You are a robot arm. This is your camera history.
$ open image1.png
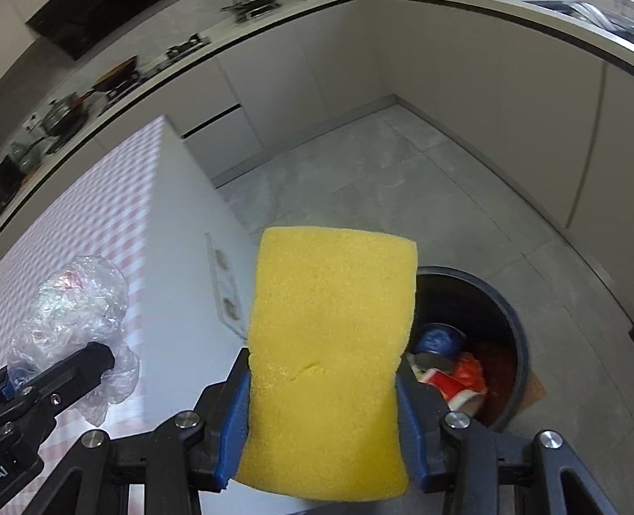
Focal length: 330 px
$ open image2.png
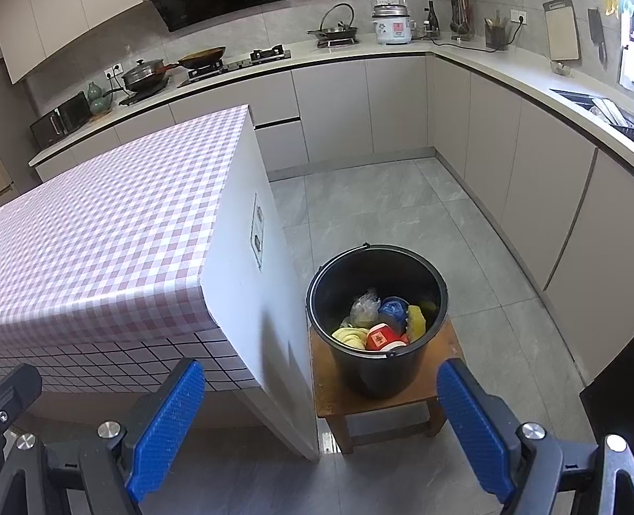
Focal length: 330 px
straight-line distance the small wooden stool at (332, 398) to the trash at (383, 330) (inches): 7.8
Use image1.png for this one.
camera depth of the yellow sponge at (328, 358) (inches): 4.0
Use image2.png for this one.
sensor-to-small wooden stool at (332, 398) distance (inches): 26.2
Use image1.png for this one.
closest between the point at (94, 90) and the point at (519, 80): point at (519, 80)
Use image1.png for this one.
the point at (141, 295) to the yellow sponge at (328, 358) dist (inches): 8.7
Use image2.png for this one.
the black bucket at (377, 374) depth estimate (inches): 21.0
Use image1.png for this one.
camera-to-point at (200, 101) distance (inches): 59.5
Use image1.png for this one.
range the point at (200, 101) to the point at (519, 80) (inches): 57.9
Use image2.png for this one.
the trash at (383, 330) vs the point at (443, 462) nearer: trash at (383, 330)
